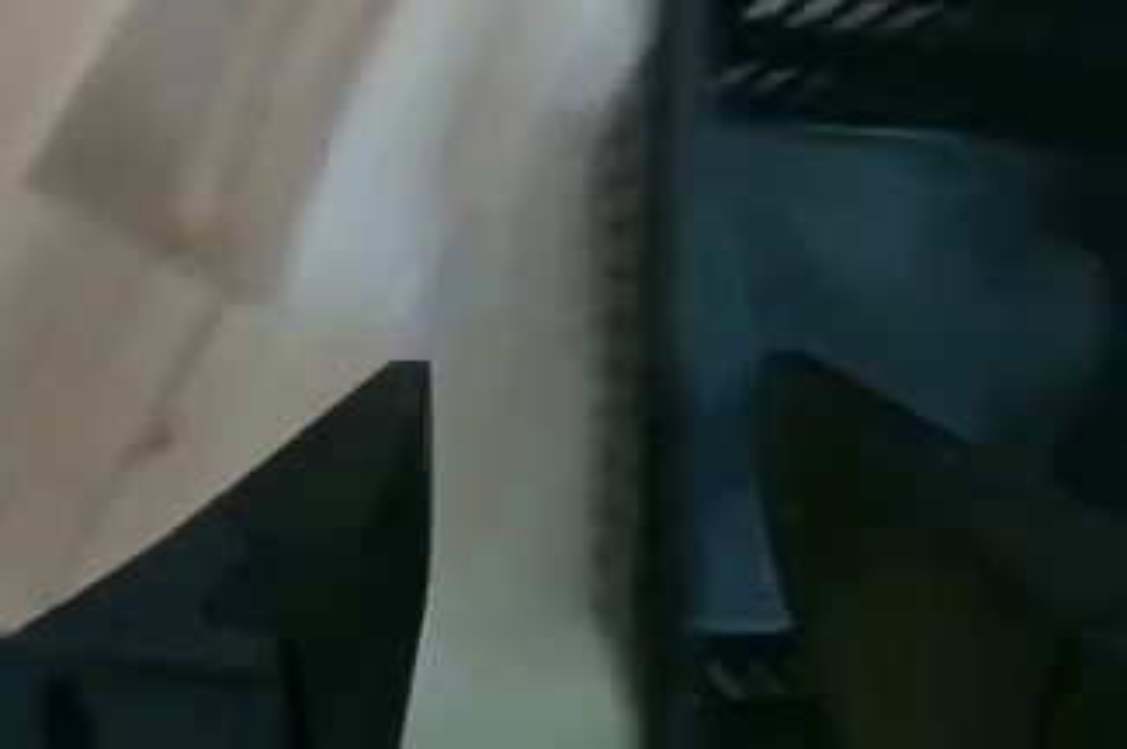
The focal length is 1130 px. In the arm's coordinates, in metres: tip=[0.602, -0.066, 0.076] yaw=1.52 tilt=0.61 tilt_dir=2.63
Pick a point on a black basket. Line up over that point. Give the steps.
Black basket: pixel (1028, 310)
Spot straight below the gripper: (417, 406)
Error right in the picture ≈ 0.111 m
Error up in the picture ≈ 0.018 m
Picture right, in the arm's axes = (cos(yaw), sin(yaw)) = (cos(1.52), sin(1.52)) = (0.051, 0.999)
Picture up, in the arm's axes = (-sin(yaw), cos(yaw)) = (-0.999, 0.051)
Move = error right × picture right + error up × picture up = 0.111 × (0.051, 0.999) + 0.018 × (-0.999, 0.051) = (-0.012, 0.112) m
New position = tip + move = (0.602, -0.066) + (-0.012, 0.112) = (0.590, 0.046) m
Length of the move = √((-0.012)² + 0.112²) = 0.113 m
Lined up to begin with (within 0.02 m)? 0.113 ≥ 0.02, so no
